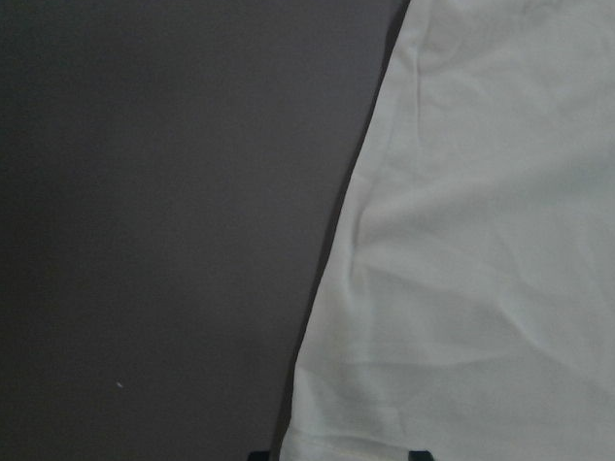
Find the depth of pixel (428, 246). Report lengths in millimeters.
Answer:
198
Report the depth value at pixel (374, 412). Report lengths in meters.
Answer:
0.181
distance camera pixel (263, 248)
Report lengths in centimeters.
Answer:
18.3
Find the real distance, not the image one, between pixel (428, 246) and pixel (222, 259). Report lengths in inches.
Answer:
3.5
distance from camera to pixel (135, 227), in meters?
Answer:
0.180
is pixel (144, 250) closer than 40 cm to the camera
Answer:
Yep.
